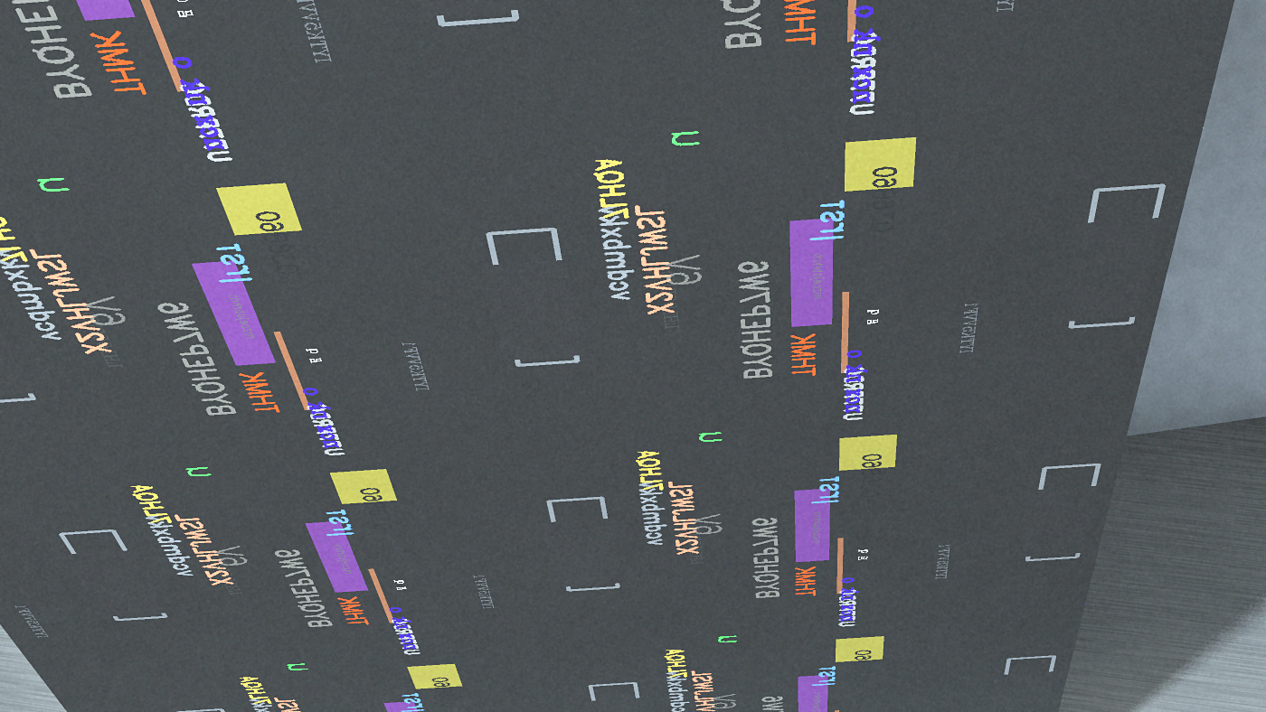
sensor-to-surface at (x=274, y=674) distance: 41 centimeters
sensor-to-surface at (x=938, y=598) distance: 40 centimeters
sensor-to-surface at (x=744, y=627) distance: 41 centimeters
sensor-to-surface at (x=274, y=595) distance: 39 centimeters
